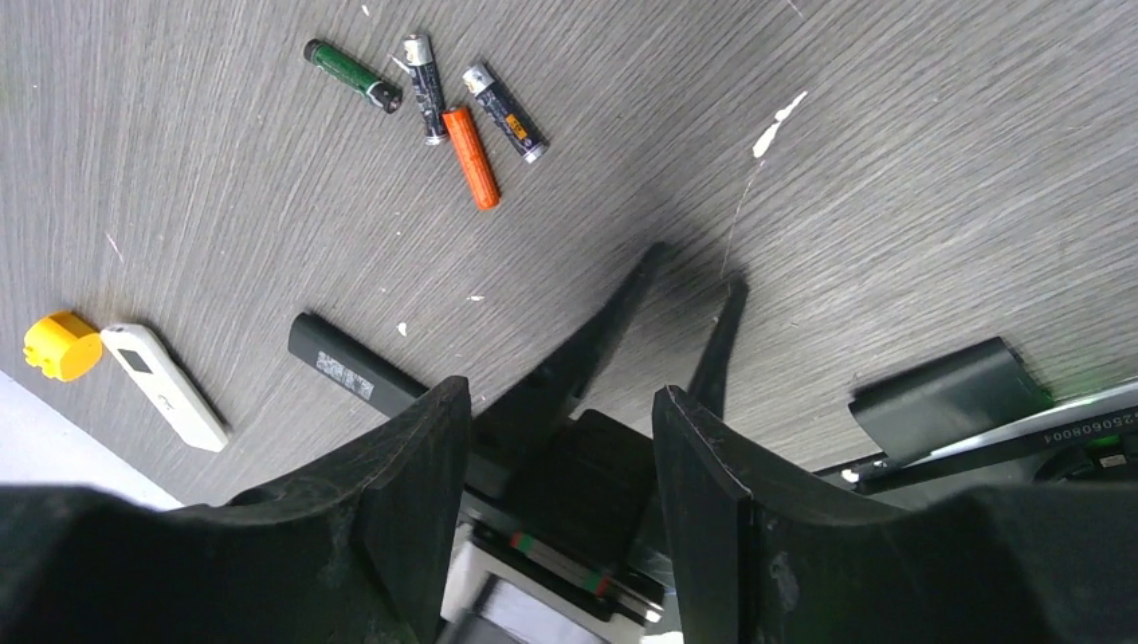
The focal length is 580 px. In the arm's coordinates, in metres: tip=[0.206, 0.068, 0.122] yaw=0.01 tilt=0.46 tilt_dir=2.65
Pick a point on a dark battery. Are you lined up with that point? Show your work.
Dark battery: at (491, 94)
Going straight down, the gripper lands at: (677, 207)
Error right in the image ≈ -0.074 m
Error up in the image ≈ 0.038 m
Image right, in the arm's axes = (cos(yaw), sin(yaw)) = (cos(0.01), sin(0.01)) = (1.000, 0.010)
Image up, in the arm's axes = (-sin(yaw), cos(yaw)) = (-0.010, 1.000)
Move = error right * image right + error up * image up = -0.074 * (1.000, 0.010) + 0.038 * (-0.010, 1.000) = (-0.074, 0.037) m
New position = tip + move = (0.206, 0.068) + (-0.074, 0.037) = (0.132, 0.105) m
Length of the move = sqrt((-0.074)^2 + 0.037^2) = 0.083 m
Lined up (within 0.02 m)? 0.083 >= 0.02, so no
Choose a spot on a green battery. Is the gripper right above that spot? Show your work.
Green battery: at (325, 57)
Going straight down, the gripper lands at: (677, 207)
Error right in the image ≈ -0.150 m
Error up in the image ≈ 0.044 m
Image right, in the arm's axes = (cos(yaw), sin(yaw)) = (cos(0.01), sin(0.01)) = (1.000, 0.010)
Image up, in the arm's axes = (-sin(yaw), cos(yaw)) = (-0.010, 1.000)
Move = error right * image right + error up * image up = -0.150 * (1.000, 0.010) + 0.044 * (-0.010, 1.000) = (-0.150, 0.042) m
New position = tip + move = (0.206, 0.068) + (-0.150, 0.042) = (0.056, 0.110) m
Length of the move = sqrt((-0.150)^2 + 0.042^2) = 0.156 m
Lined up (within 0.02 m)? 0.156 >= 0.02, so no
